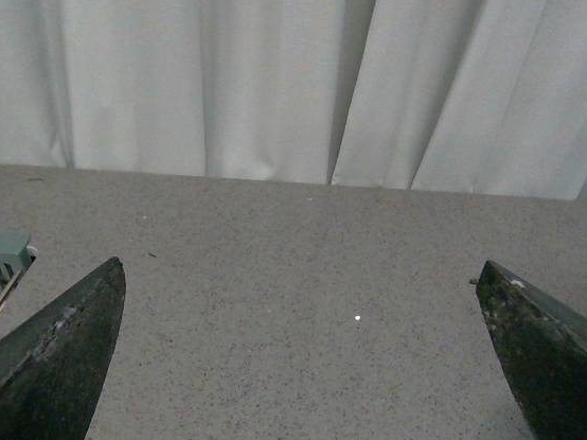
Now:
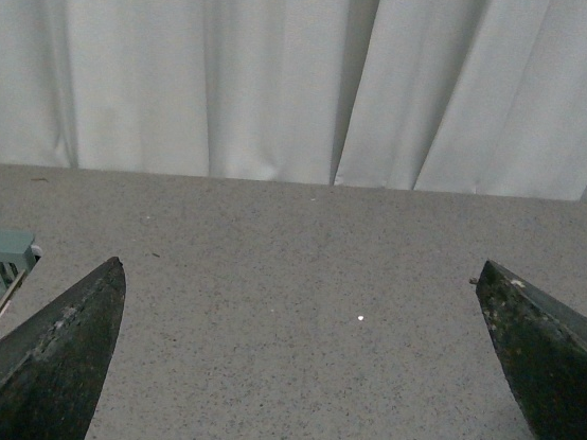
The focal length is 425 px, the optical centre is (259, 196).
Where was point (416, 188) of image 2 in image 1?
[413, 187]
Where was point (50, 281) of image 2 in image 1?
[46, 282]
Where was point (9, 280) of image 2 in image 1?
[4, 281]
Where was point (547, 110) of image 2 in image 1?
[544, 109]
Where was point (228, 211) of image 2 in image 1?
[225, 211]
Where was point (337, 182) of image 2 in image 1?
[334, 182]
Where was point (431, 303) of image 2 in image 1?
[428, 303]
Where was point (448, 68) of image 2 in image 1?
[445, 67]
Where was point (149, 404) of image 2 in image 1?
[145, 405]
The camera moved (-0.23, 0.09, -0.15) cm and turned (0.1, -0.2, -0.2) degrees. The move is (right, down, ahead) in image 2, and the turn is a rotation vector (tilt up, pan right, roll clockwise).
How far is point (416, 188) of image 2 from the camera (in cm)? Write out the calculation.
In image 1: (413, 187)
Lens distortion: small
Corrected for the turn = (413, 187) rotated by (-0.1, 0.2, 0.2) degrees = (415, 188)
Shift in x = 415 - 416 = -1 px, too small to triangulate
Depth by eye ~ 65.9 cm
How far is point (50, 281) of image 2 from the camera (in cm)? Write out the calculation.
In image 1: (46, 282)
Lens distortion: small
Corrected for the turn = (46, 282) rotated by (-0.1, 0.2, 0.2) degrees = (47, 282)
Shift in x = 47 - 50 = -3 px, too small to triangulate
Depth by eye ~ 46.3 cm
